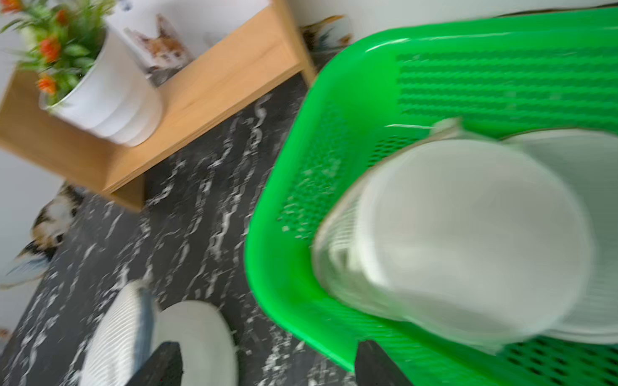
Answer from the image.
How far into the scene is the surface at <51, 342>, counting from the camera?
About 41.6 centimeters from the camera.

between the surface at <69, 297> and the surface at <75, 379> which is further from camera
The surface at <69, 297>, I'd say.

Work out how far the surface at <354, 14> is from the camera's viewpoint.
The surface at <354, 14> sits about 41.9 centimeters away.

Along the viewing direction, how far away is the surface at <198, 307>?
31.7 centimeters or so.

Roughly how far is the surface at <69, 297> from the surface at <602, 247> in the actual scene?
Best guess: 68.0 centimeters.

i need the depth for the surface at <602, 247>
Somewhere near 24.3 centimeters.

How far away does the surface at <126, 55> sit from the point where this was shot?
Somewhere near 34.7 centimeters.

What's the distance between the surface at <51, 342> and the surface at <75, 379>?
That's roughly 10.2 centimeters.

